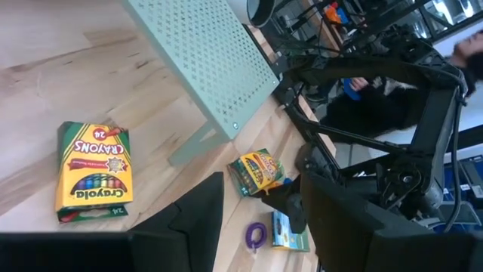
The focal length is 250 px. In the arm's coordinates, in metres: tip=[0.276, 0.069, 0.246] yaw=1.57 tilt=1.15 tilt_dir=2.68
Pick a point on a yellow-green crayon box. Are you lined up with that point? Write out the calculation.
Yellow-green crayon box: at (94, 186)
Where the gripper would land, going straight down: (82, 254)
Offset right in the picture ≈ -0.019 m (as if seen from straight overhead; perspective puts the point's pixel right of the landing spot)
Offset up in the picture ≈ 0.064 m
Picture right, in the arm's axes = (cos(yaw), sin(yaw)) = (cos(1.57), sin(1.57)) = (0.001, 1.000)
Picture up, in the arm's axes = (-sin(yaw), cos(yaw)) = (-1.000, 0.001)
Move = offset right * picture right + offset up * picture up = -0.019 * (0.001, 1.000) + 0.064 * (-1.000, 0.001) = (-0.064, -0.019) m
Goal = tip + move = (0.276, 0.069) + (-0.064, -0.019) = (0.212, 0.050) m
Length of the move = sqrt((-0.064)^2 + (-0.019)^2) = 0.067 m
Lined up (within 0.02 m)? 0.067 >= 0.02, so no
